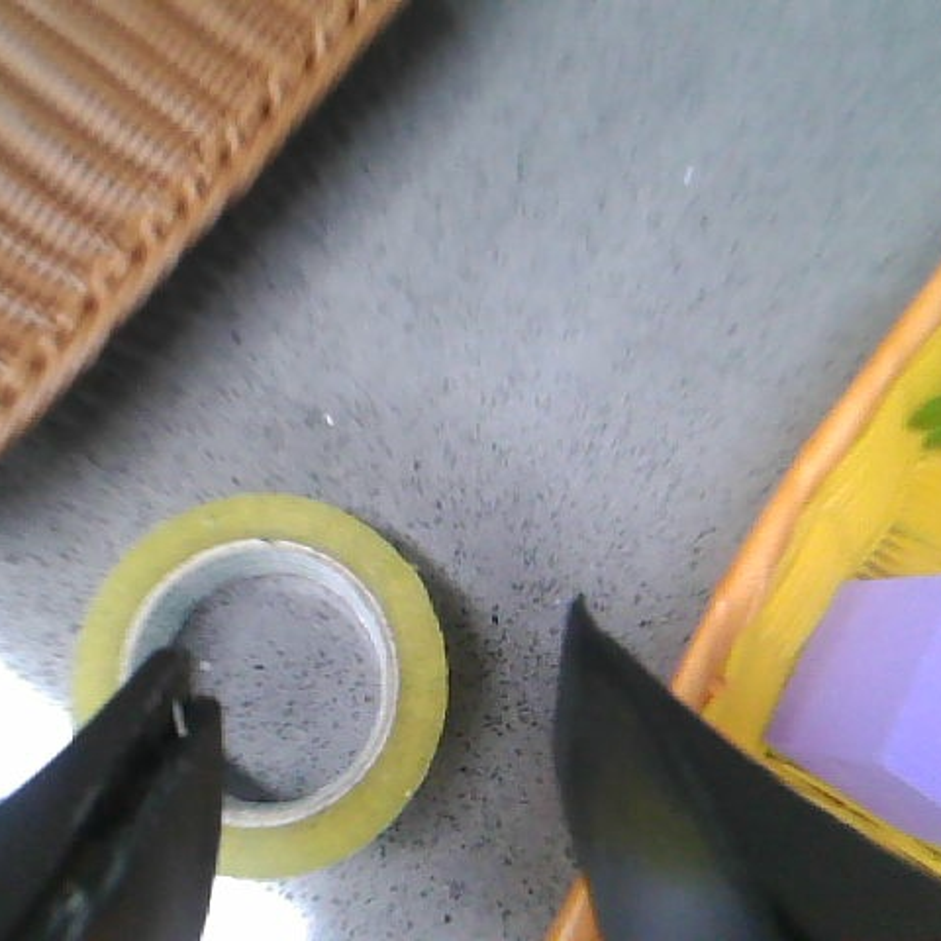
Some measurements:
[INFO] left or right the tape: left
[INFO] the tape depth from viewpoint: 292 mm
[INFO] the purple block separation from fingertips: 205 mm
